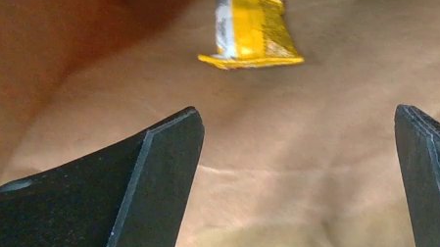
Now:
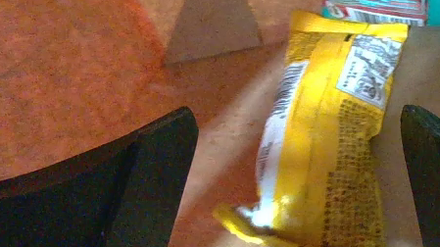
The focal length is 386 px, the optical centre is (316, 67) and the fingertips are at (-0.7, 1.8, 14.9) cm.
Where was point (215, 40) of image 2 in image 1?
out of view
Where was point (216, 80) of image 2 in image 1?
[158, 1]
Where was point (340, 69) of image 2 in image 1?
out of view
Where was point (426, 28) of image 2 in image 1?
out of view
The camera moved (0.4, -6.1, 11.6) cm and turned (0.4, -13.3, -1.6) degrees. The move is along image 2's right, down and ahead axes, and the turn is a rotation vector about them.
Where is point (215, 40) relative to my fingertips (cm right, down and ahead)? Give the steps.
Match in image 1: out of view, so can't triangulate
Estimated depth ≈ 22.6 cm
Right of the camera = (x − centre x) × depth ÷ focal length = (215 − 316) × 22.6 ÷ 386 = -5.9 cm
Down from the camera = (y − centre y) × depth ÷ focal length = (40 − 67) × 22.6 ÷ 386 = -1.6 cm
Offset = (right, down, depth) − fingertips = (-5.9, -1.6, 22.6) − (-0.7, 1.8, 14.9) = (-5.2, -3.4, 7.7) cm
Between the fingers? no
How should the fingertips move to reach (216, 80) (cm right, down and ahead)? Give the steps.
Match in image 1: (158, 1)
Lens distortion: small
Without the rotation = (158, 1) rotated by (-0.4, 13.3, 1.6) degrees = (257, 5)
Parallax in y = 5 − 80 = -75 px
Pixels from centre = 5 − 67 = -62 px
Depth = (focal length × move down − pixels from centre × move ahead) ÷ parallax = (386 × (-6.1) − (-62) × 11.6) ÷ (-75) = (-2354.6 − (-719.2)) ÷ (-75) = -1635.4 ÷ (-75) = 21.8 cm
Right of the camera = (x − centre x) × depth ÷ focal length = (216 − 316) × 21.8 ÷ 386 = -5.6 cm
Down from the camera = (y − centre y) × depth ÷ focal length = (80 − 67) × 21.8 ÷ 386 = 0.7 cm
Offset = (right, down, depth) − fingertips = (-5.6, 0.7, 21.8) − (-0.7, 1.8, 14.9) = (-4.9, -1.1, 6.9) cm
Between the fingers? no
